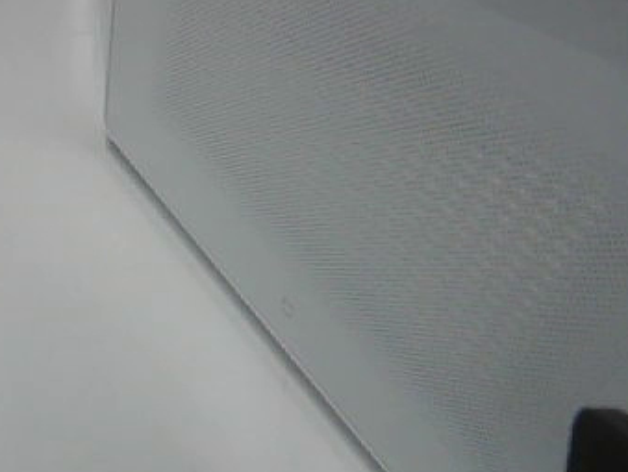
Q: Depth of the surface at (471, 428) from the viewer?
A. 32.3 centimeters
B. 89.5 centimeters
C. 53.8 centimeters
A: A. 32.3 centimeters
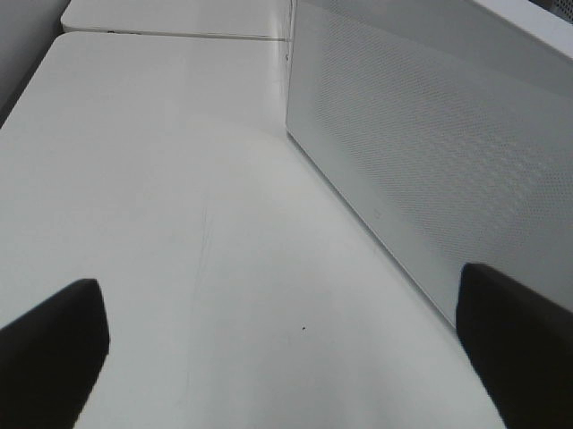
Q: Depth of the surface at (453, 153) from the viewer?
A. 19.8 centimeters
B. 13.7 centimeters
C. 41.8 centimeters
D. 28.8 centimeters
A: D. 28.8 centimeters
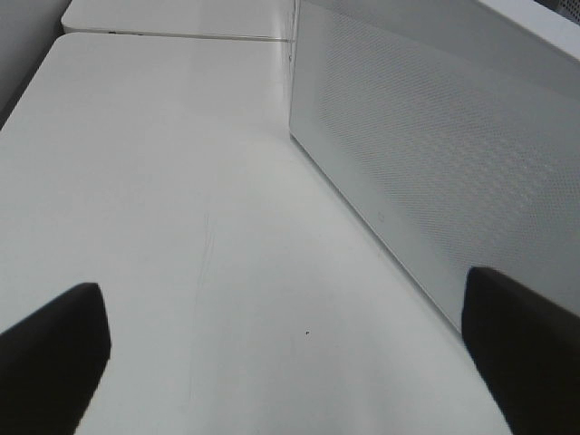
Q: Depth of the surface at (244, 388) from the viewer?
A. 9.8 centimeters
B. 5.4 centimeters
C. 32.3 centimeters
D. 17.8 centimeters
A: C. 32.3 centimeters
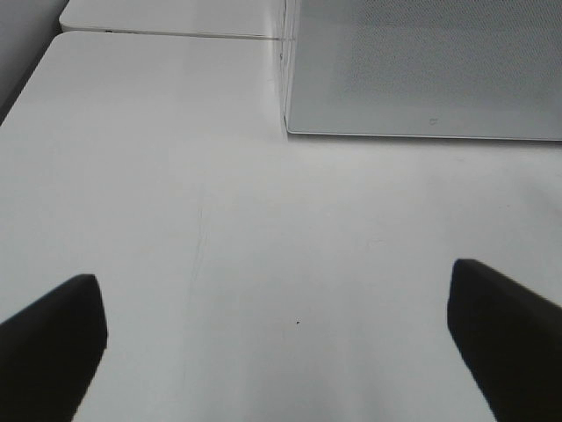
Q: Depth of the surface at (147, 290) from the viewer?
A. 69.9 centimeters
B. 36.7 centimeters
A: B. 36.7 centimeters
